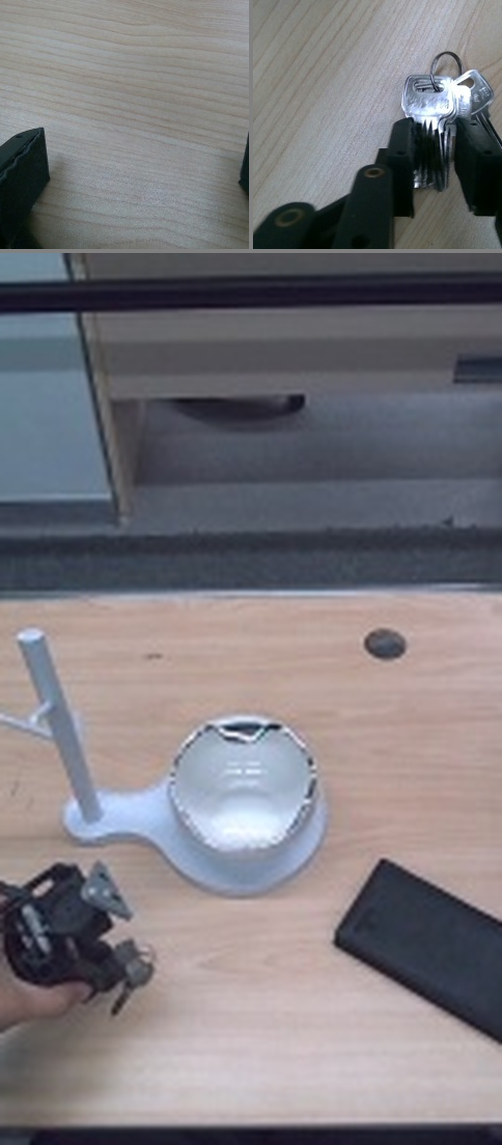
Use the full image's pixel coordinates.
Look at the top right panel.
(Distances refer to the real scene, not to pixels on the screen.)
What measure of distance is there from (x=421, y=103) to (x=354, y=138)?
0.041m

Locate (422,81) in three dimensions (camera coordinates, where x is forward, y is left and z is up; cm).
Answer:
(10.2, -2.1, 2.0)

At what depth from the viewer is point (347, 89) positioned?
0.117m

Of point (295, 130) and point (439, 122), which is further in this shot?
point (295, 130)

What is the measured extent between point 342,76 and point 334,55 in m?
0.011

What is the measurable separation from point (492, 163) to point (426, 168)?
30mm

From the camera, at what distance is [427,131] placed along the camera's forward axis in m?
0.091

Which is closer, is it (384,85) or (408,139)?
(408,139)

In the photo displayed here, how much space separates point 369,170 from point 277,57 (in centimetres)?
8.6

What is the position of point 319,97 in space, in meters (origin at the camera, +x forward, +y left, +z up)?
(0.119, 0.028, 0.014)

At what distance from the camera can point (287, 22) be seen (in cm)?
12.3

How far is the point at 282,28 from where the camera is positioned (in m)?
0.123

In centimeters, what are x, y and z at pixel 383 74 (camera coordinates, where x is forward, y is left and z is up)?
(11.4, -0.3, 2.5)

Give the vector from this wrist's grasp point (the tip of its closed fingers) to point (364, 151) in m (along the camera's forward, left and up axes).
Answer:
(0.004, 0.033, -0.006)

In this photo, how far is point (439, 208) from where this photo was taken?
4.23 inches

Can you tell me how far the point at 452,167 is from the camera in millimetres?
92

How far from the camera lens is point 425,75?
0.354ft

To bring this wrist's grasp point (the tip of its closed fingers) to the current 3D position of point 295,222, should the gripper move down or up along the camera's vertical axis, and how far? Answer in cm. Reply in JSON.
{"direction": "down", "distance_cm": 1.7}

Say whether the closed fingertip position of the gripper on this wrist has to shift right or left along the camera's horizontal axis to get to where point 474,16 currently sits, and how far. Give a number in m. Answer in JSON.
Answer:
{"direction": "right", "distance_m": 0.022}

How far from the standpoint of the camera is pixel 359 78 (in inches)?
4.57

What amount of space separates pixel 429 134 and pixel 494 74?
0.161 feet

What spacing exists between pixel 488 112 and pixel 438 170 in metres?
0.040

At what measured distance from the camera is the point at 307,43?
121mm

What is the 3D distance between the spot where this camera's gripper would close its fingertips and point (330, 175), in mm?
53

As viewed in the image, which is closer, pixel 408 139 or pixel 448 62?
pixel 408 139
